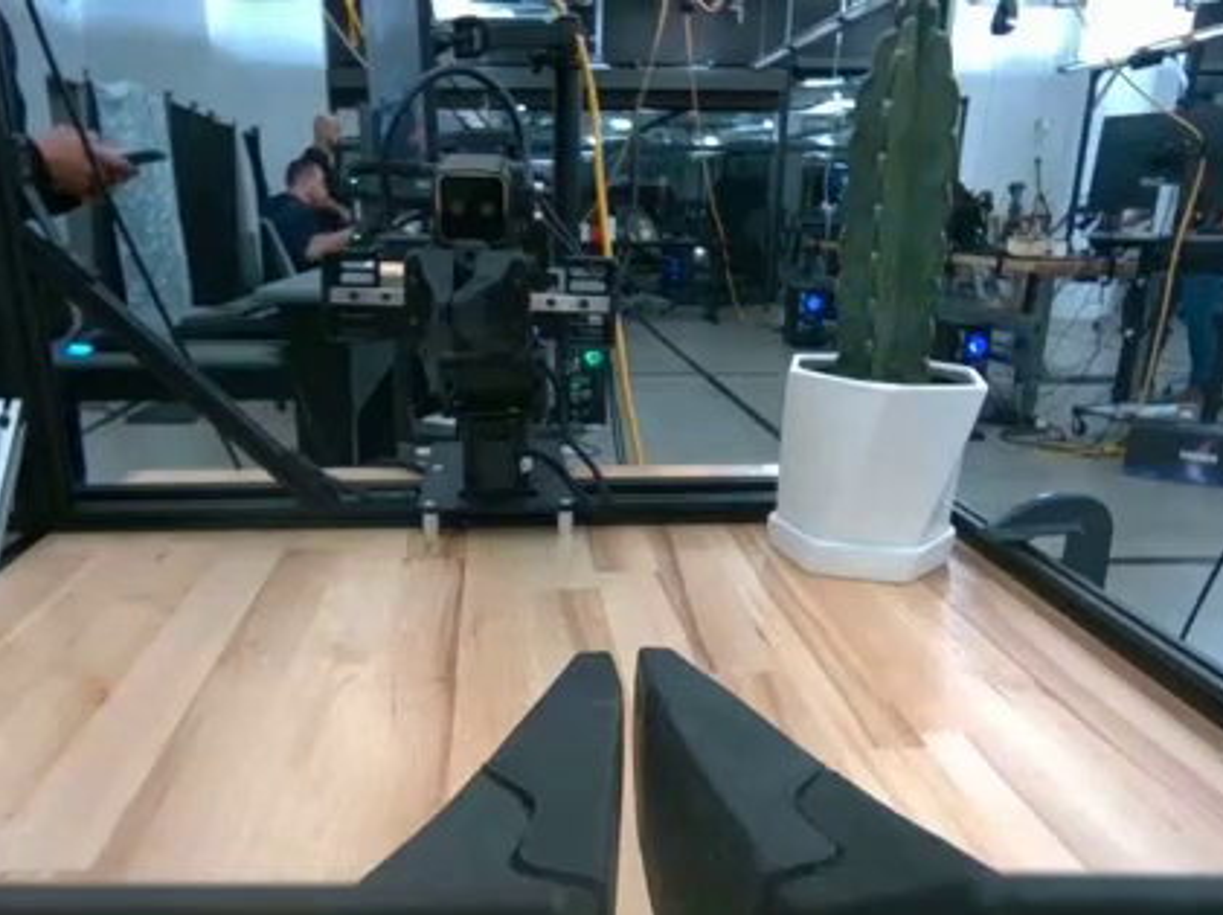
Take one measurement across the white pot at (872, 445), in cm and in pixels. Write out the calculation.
True size ≈ 13.4 cm
Edge pixels: (864, 576), (887, 386)
Size in the image = √((887 − 864)² + (576 − 386)²) = 191 px
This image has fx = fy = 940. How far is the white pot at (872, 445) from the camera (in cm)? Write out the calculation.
Depth = focal length × true size / size in the image = 940 × 13.4 / 191 = 65.9 cm
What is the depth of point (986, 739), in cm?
46.3
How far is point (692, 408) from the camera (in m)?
5.129
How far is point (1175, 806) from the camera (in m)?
0.409
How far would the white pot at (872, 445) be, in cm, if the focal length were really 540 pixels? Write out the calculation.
Depth = focal length × true size / size in the image = 540 × 13.4 / 191 = 37.9 cm
